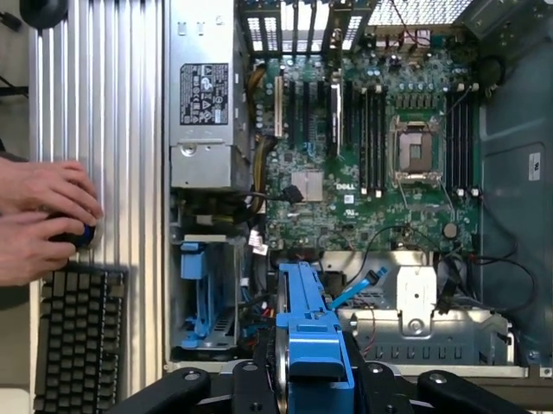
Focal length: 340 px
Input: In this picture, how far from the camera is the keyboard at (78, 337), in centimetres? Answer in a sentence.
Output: Its depth is about 49.6 cm.
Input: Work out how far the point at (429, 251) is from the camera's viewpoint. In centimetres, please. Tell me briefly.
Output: Roughly 49.3 cm.
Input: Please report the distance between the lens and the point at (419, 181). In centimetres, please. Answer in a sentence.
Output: The point at (419, 181) sits about 48.3 cm away.
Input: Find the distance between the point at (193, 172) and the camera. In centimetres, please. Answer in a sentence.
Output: It's 35.5 cm away.
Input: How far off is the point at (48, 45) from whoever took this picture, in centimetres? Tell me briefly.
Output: Somewhere near 53.2 cm.
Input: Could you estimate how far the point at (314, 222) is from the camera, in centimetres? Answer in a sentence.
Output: I'd say 49.8 cm.
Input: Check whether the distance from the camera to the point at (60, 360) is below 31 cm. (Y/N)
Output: N
